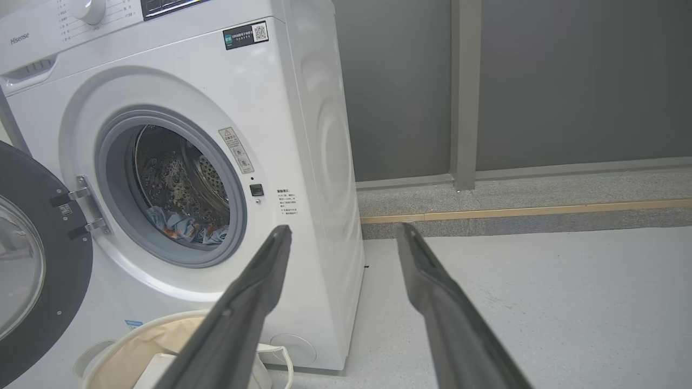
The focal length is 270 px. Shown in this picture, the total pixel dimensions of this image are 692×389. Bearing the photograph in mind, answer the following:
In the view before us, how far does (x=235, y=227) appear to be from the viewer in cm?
52.1

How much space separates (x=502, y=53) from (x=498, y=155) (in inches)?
17.86

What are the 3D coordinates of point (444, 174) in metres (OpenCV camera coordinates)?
(0.512, -0.093, 1.360)

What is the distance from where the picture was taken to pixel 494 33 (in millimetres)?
1082

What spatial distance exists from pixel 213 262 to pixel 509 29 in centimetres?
136.3

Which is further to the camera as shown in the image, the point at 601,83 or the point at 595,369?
the point at 601,83

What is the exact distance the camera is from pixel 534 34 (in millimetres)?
1057

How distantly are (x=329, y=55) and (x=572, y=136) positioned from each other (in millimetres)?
1224

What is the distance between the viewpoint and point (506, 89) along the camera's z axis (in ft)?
3.794

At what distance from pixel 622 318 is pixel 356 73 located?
1255 millimetres

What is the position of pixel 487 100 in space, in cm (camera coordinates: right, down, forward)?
(64.5, -41.9, 118.8)

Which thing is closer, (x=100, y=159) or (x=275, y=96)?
(x=275, y=96)

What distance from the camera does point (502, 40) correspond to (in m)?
1.089

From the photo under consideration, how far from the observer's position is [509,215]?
1.054 metres

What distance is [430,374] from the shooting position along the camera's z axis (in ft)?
1.930

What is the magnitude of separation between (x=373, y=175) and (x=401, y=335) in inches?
33.40

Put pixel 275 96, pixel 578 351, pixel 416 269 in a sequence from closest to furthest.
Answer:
pixel 416 269 → pixel 275 96 → pixel 578 351

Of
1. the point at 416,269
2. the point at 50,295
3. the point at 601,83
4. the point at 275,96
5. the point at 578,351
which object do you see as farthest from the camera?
the point at 601,83

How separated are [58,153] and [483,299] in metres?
1.108

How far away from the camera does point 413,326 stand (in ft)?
2.412

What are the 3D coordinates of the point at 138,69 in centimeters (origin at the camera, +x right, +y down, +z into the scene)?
(-33.6, -20.1, 41.9)

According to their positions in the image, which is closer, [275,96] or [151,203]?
[275,96]

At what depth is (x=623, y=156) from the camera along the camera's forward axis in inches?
46.16
